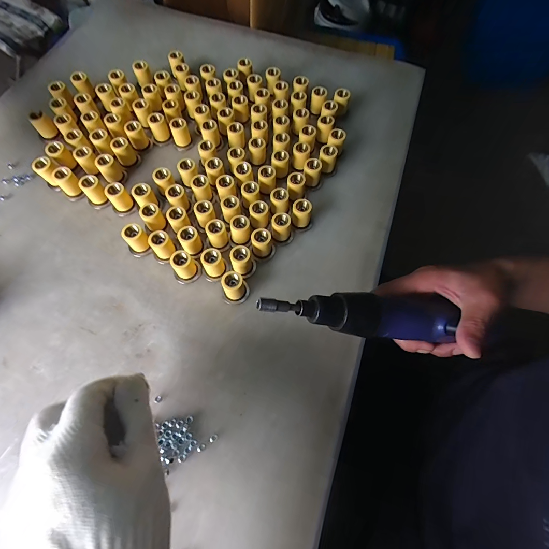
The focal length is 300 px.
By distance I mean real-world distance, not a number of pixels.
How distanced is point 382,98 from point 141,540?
0.55 metres

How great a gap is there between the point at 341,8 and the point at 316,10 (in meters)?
0.23

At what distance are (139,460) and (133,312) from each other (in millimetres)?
174

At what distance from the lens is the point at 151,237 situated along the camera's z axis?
32.5 cm

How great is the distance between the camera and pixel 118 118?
0.40 m

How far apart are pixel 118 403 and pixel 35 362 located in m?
0.16

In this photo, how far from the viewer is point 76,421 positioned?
0.18 meters

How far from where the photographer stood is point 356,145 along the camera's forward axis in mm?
420

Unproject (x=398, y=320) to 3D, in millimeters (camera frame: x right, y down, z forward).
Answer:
(108, 40, 259)

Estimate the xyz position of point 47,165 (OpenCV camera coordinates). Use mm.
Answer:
(-275, -132, 361)

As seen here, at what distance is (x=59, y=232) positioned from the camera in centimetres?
35.9

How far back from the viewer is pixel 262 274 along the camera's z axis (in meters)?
0.34

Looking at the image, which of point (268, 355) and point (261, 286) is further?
point (261, 286)

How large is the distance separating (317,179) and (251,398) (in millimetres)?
270

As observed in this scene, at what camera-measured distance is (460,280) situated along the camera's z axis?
272 millimetres

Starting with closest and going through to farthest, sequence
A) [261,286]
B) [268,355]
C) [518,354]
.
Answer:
[268,355], [261,286], [518,354]

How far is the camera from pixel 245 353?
0.30 meters

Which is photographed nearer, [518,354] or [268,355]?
[268,355]

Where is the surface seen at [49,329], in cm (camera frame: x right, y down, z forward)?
(-23.9, 5.9, 31.5)

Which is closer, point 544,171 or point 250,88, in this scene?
point 250,88

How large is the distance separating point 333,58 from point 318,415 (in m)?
0.55

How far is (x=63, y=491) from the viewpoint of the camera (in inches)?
5.99

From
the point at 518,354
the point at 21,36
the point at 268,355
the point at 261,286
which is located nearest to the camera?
the point at 268,355
